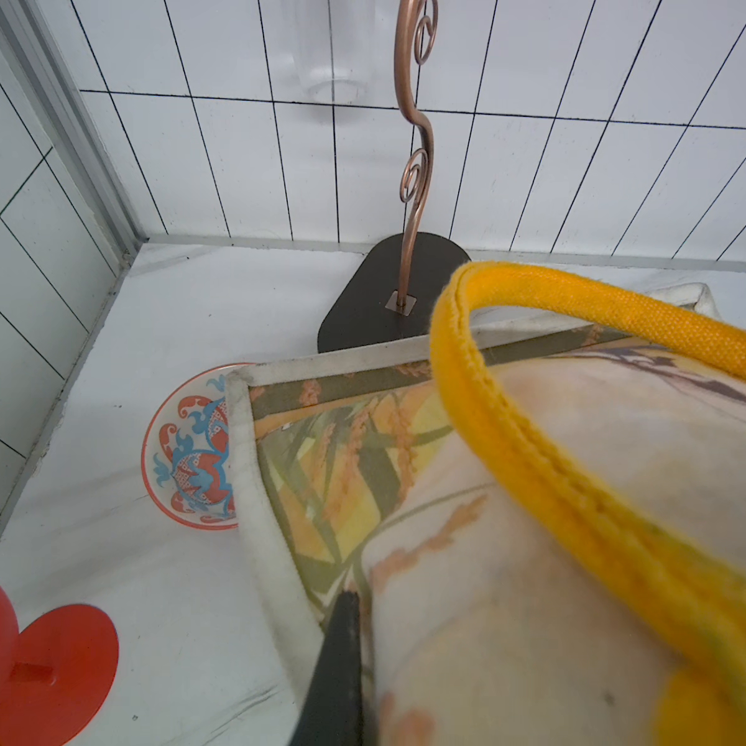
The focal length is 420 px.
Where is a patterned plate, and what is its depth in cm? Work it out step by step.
Location: (185, 444)
Edge pixels: (187, 525), (196, 376)
Span in pixels = √((196 − 187)² + (525 − 376)²) = 149 px
Physical span ≈ 10.4 cm
Distance = focal length × physical span ÷ span in pixels = 420 × 10.4 ÷ 149 = 29.3 cm
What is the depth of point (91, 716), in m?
0.248
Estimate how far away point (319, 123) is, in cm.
40.1
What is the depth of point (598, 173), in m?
0.431
